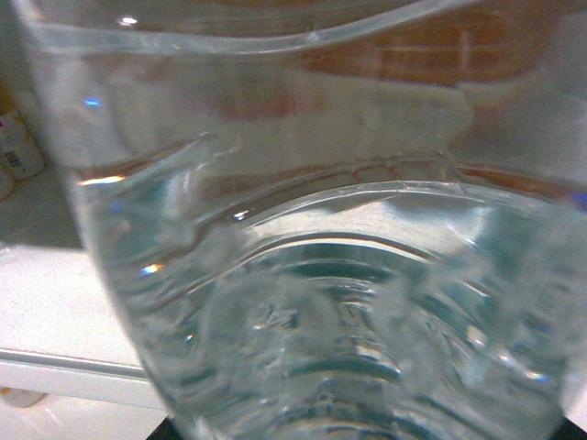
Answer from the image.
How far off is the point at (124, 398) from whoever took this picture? 0.30 m.
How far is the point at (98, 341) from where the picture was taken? 0.33 m.
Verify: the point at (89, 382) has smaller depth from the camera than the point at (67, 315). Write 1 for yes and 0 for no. 1
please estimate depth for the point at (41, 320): 0.36 m.
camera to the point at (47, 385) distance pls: 0.32 m.
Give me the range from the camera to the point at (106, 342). 0.33 m.
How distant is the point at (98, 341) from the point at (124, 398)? 0.06 m.
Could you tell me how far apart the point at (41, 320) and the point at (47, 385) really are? 0.07 m.
